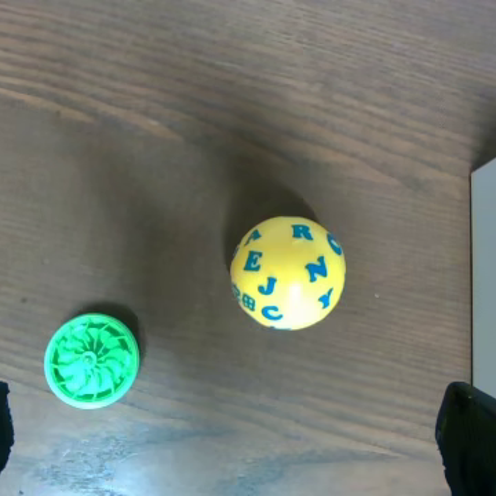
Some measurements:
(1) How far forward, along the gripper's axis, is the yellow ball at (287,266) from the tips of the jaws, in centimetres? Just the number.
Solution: 13.4
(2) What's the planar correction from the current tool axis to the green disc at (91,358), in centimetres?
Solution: 7.0 left, then 9.2 down
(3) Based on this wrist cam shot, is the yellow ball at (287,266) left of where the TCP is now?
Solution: nope
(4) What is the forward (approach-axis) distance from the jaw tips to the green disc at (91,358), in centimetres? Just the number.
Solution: 12.5
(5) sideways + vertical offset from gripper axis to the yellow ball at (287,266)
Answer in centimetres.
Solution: 3.6 right, then 3.8 down
